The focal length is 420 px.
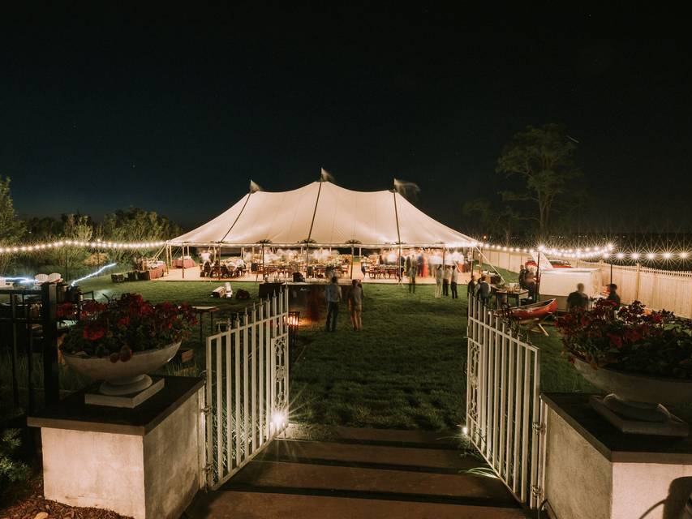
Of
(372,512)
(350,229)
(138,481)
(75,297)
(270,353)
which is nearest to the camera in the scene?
(138,481)

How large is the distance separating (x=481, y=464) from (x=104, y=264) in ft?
74.4

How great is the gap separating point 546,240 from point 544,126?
682 centimetres

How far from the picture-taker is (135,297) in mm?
2262

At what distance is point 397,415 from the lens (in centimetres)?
408

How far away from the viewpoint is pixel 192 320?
7.71ft

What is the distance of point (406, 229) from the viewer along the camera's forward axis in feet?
50.8

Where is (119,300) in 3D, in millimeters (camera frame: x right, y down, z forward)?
(-1281, 232, 2349)

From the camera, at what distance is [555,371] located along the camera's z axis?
228 inches

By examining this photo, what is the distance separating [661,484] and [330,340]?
583 cm

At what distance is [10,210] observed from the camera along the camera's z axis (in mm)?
17322

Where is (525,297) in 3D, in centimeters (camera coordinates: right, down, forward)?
(507, 107, 1199)

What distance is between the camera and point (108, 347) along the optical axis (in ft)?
6.80

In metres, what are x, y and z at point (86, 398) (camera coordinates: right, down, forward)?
(-1.36, 0.73, 2.16)

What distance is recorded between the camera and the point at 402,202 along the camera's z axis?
54.8 feet

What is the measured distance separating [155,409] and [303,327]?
659 centimetres

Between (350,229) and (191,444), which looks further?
(350,229)

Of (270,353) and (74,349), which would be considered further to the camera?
(270,353)

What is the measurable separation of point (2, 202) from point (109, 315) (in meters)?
19.9

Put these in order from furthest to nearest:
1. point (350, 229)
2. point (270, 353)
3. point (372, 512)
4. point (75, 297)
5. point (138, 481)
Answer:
point (350, 229), point (75, 297), point (270, 353), point (372, 512), point (138, 481)

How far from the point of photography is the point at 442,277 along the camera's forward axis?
1303cm

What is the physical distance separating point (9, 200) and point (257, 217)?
1064cm

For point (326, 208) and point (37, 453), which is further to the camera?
point (326, 208)
